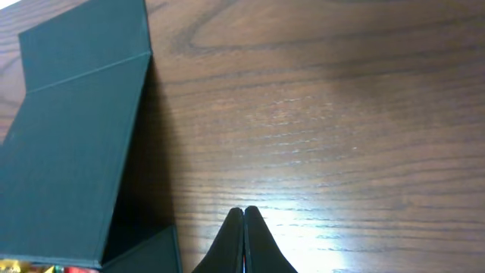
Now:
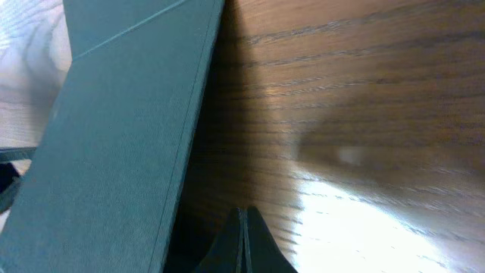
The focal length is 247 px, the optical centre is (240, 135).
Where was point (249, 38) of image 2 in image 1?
[162, 84]
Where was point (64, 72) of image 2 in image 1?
[18, 102]
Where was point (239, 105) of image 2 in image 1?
[158, 119]
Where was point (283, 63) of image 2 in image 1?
[180, 96]
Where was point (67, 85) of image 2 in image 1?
[25, 111]
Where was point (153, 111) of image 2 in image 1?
[107, 122]
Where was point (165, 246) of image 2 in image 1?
[119, 182]
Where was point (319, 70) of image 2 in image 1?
[195, 100]
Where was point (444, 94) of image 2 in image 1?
[240, 109]
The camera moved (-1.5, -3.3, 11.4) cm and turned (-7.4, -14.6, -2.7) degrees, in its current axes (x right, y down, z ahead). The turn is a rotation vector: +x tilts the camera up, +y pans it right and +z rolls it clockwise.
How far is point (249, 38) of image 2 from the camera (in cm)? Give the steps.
In image 1: (162, 84)
Lens distortion: small
Without the rotation = (162, 84) rotated by (7.4, 14.6, 2.7) degrees = (229, 50)
Shift in x = 229 − 249 = -20 px
Pixels from centre = 229 − 240 = -11 px
Depth = (focal length × move right − pixels from centre × move ahead) / shift = (247 × (-1.5) − (-11) × 11.4) / (-20) = (-370.5 − (-125.4)) / (-20) = -245.1 / (-20) = 12.3 cm
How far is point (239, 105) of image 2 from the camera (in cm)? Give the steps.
In image 1: (158, 119)
Lens distortion: small
Without the rotation = (158, 119) rotated by (7.4, 14.6, 2.7) degrees = (225, 86)
Shift in y = 86 − 105 = -19 px
Pixels from centre = 86 − 135 = -49 px
Depth = (focal length × move down − pixels from centre × move ahead) / shift = (247 × (-3.3) − (-49) × 11.4) / (-19) = (-815.1 − (-558.6)) / (-19) = -256.5 / (-19) = 13.5 cm
